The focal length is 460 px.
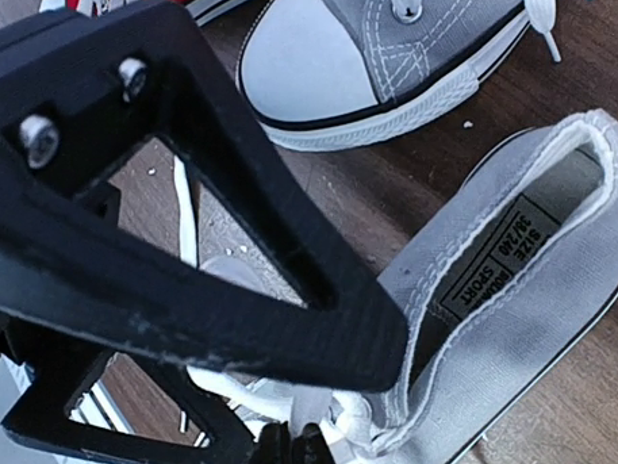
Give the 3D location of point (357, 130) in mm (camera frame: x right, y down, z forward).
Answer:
(18, -37, 163)

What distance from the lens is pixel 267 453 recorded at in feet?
0.26

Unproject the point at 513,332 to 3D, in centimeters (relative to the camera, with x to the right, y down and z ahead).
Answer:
(5.9, 3.0, 12.2)

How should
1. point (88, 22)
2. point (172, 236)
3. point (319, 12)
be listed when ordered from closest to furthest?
point (88, 22) < point (319, 12) < point (172, 236)

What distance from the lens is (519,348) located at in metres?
0.12

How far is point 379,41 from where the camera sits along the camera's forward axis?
0.14 m

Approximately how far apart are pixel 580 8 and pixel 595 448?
0.562 ft

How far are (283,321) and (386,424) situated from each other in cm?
7.2

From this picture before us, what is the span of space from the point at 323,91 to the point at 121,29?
100mm

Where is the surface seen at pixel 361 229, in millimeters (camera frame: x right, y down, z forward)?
(22, -1, 195)

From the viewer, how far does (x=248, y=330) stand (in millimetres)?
61

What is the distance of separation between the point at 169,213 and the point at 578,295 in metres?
0.21

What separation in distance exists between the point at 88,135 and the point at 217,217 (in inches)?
6.80

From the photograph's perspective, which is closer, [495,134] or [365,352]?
[365,352]

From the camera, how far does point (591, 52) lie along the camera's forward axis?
14.3 centimetres

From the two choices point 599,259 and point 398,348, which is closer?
point 398,348

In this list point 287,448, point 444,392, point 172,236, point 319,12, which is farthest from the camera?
point 172,236

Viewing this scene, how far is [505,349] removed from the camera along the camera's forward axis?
4.92 inches

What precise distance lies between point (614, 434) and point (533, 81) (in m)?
0.14

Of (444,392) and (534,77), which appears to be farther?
(534,77)

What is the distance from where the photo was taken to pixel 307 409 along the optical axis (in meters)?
0.11

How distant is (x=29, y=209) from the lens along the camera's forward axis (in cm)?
4.8

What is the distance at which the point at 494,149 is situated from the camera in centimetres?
15.2
